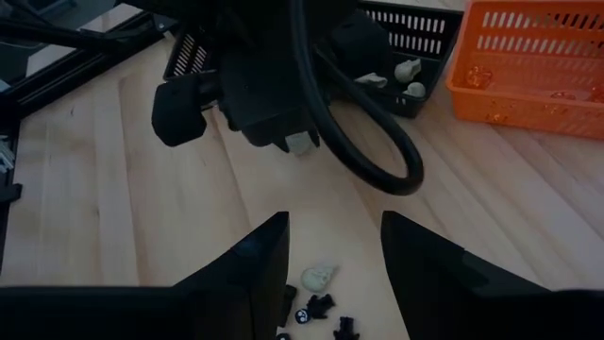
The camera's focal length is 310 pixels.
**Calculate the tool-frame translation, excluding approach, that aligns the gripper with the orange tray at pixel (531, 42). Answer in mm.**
right 215 mm / up 71 mm

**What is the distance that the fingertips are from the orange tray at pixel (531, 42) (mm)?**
approximately 325 mm

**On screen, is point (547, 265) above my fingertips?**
no

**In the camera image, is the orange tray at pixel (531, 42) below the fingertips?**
no

